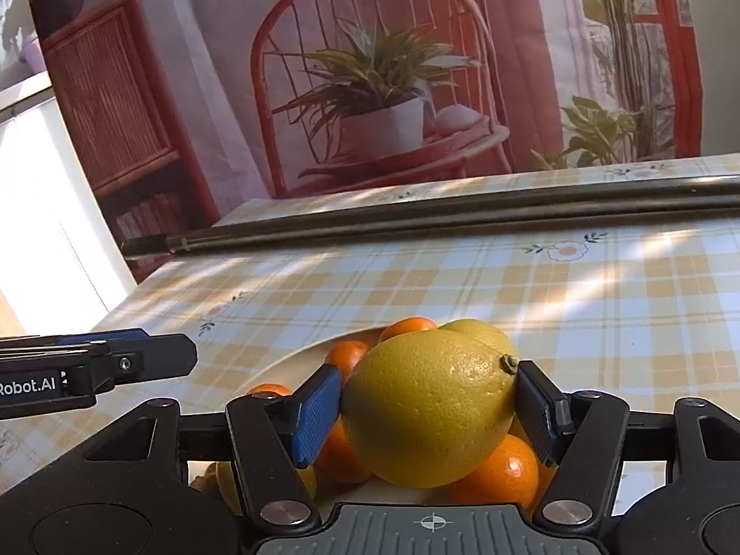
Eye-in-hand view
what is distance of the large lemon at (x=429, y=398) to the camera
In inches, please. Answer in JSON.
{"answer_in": 4.8}

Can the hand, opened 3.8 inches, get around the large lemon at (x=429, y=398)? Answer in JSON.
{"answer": true}

